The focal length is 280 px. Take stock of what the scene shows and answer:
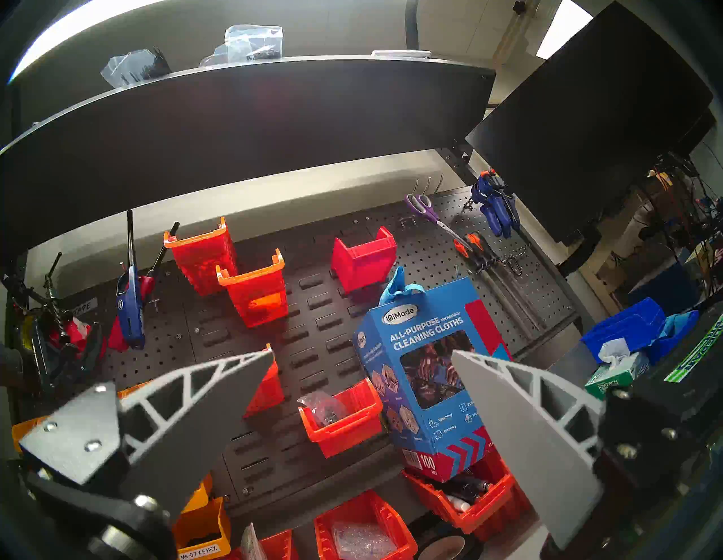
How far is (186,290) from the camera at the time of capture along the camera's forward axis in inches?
21.54

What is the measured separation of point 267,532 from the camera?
373 mm

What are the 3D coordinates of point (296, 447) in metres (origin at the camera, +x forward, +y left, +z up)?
(0.449, 0.110, -0.287)

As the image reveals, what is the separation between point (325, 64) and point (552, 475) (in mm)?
702

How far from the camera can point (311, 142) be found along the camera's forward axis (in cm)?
68.9

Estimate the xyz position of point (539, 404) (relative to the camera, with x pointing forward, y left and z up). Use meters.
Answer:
(0.066, -0.047, -0.032)

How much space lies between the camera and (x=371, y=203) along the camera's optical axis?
921 millimetres

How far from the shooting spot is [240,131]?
1.884 ft

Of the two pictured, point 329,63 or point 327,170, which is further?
point 327,170

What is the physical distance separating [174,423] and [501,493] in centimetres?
40.5

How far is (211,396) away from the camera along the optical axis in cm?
7.6

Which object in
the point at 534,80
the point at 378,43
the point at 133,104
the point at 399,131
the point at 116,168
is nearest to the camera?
the point at 133,104

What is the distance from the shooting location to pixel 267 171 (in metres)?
0.705

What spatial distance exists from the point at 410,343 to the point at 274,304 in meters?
0.245

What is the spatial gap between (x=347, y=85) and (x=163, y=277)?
0.597 m

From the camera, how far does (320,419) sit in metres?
0.365

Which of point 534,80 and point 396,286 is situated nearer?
point 396,286

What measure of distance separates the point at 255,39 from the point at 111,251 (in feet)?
2.181

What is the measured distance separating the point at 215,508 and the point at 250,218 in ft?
2.327

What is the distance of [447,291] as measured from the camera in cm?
41.9

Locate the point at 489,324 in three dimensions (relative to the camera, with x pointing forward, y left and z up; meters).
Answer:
(0.410, -0.198, -0.066)

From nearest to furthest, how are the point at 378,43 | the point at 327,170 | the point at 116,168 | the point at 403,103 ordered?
1. the point at 116,168
2. the point at 403,103
3. the point at 327,170
4. the point at 378,43

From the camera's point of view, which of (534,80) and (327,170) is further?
(327,170)
